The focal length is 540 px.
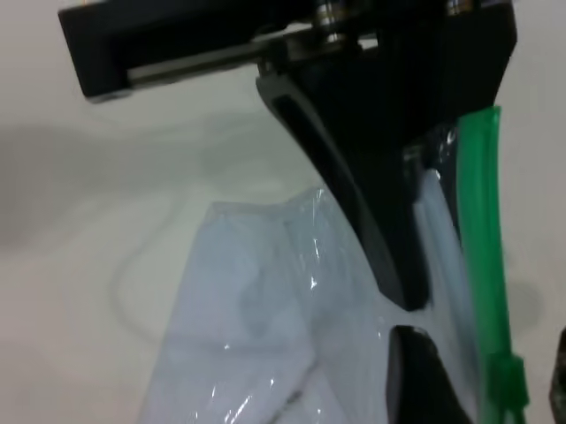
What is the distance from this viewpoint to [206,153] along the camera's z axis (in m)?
0.368

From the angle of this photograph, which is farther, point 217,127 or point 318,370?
point 217,127

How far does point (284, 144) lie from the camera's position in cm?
36.0

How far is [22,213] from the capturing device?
36.8 cm

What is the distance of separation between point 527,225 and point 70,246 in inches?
10.88

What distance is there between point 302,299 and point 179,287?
0.246 feet

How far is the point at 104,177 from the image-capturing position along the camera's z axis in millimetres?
372

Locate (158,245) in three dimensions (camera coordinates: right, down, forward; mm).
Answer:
(-75, 18, 337)

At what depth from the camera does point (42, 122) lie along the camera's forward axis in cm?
40.8

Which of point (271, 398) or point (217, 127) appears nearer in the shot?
point (271, 398)

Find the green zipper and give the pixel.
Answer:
[506, 381]

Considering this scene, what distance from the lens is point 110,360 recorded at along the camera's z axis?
11.98 inches

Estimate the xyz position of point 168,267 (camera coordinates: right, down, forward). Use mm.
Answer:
(-67, 31, 328)

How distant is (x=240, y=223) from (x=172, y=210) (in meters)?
0.046

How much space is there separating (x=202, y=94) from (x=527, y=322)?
10.30 inches

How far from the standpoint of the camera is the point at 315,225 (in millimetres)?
330

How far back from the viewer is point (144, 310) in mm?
316
